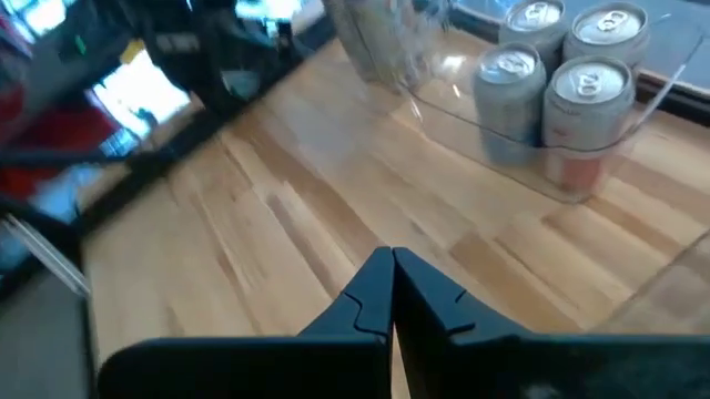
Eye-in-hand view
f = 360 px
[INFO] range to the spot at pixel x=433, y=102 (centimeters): 51.3
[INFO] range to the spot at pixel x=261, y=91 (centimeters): 68.3
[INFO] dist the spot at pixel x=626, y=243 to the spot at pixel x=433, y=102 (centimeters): 29.3
